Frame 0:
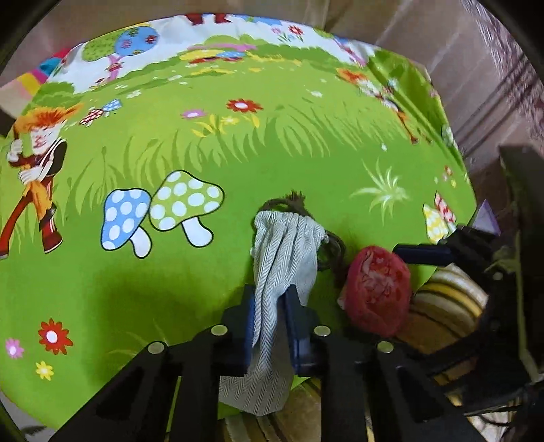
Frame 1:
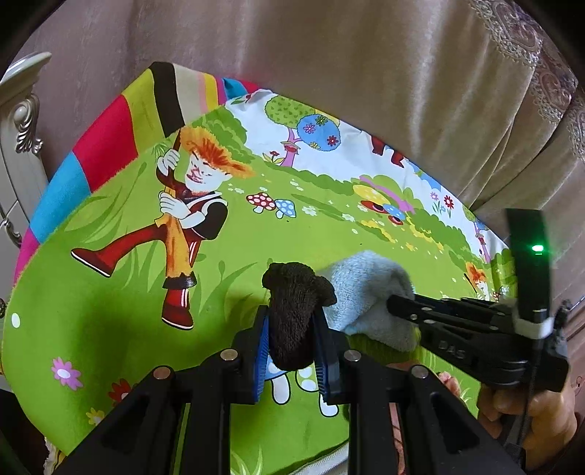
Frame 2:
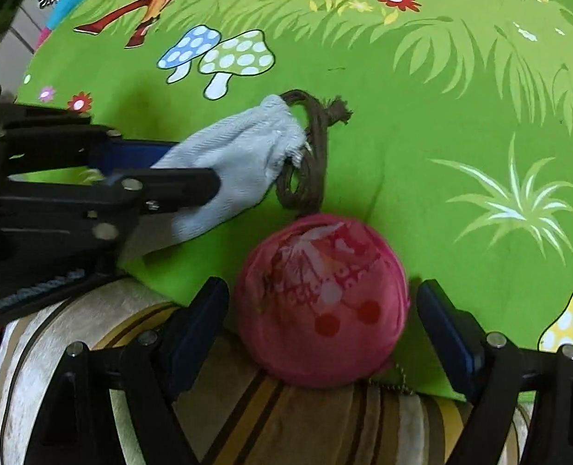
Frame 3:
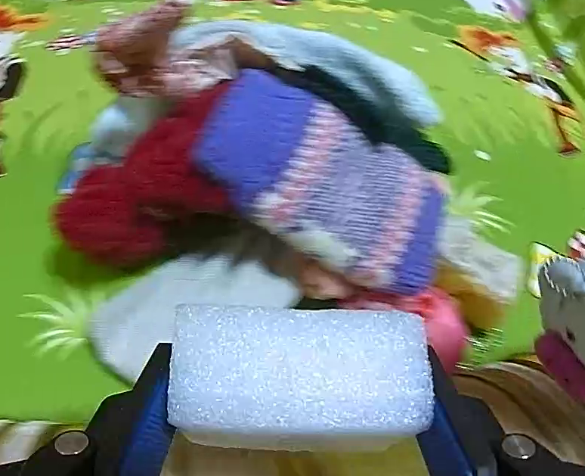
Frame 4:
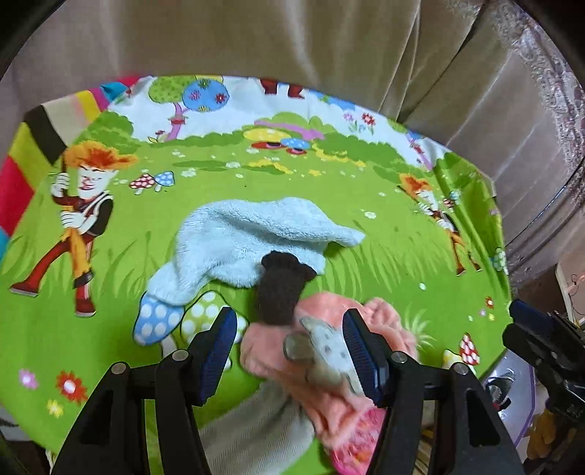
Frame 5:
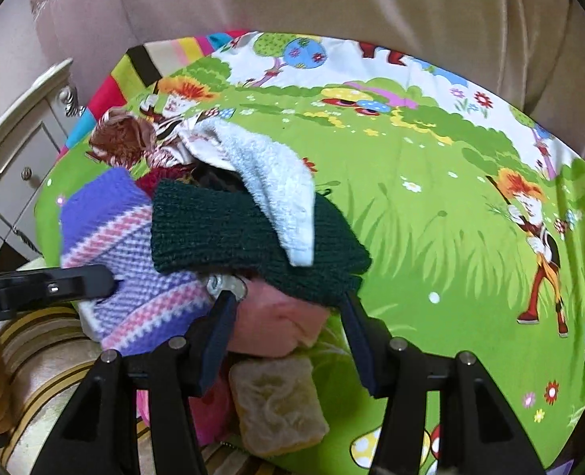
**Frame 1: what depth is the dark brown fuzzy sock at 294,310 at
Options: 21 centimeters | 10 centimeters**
10 centimeters

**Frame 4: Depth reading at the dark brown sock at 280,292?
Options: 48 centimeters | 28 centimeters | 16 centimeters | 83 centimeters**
16 centimeters

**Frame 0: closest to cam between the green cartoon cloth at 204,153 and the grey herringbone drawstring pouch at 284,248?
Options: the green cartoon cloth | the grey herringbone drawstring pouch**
the grey herringbone drawstring pouch

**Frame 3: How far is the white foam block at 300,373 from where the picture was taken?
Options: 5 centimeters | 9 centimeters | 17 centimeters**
9 centimeters

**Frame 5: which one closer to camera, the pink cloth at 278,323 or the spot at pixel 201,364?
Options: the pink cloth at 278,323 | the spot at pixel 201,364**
the spot at pixel 201,364

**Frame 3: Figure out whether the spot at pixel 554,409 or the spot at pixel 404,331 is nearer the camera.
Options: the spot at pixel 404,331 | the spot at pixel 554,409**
the spot at pixel 404,331

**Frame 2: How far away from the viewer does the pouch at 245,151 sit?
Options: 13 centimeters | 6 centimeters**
13 centimeters

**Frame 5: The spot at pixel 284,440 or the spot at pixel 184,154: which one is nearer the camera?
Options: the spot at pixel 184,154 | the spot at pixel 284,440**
the spot at pixel 284,440

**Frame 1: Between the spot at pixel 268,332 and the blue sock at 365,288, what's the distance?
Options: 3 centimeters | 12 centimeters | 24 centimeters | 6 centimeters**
12 centimeters

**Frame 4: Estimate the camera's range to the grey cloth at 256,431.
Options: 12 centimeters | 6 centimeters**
12 centimeters

